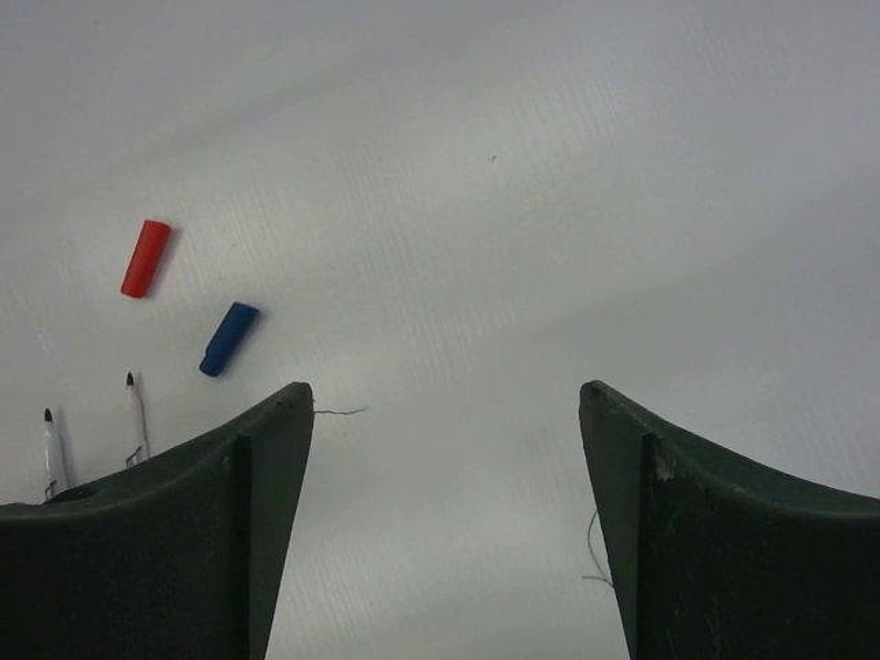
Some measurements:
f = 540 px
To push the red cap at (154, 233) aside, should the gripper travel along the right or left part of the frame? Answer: left
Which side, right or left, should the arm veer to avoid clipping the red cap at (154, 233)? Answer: right
